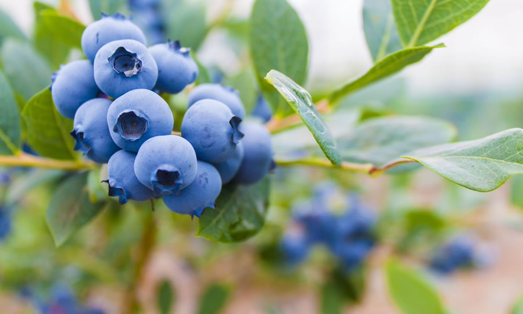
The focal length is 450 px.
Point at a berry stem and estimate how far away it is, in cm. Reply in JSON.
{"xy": [325, 164], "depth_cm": 13.5}
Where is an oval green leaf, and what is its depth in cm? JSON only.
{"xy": [383, 69], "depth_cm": 12.6}
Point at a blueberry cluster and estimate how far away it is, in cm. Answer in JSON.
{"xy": [152, 120], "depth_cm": 9.6}
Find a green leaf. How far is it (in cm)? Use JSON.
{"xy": [392, 138], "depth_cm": 15.2}
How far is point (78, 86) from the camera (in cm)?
10.7
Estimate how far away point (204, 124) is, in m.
0.101
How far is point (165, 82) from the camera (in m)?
0.111
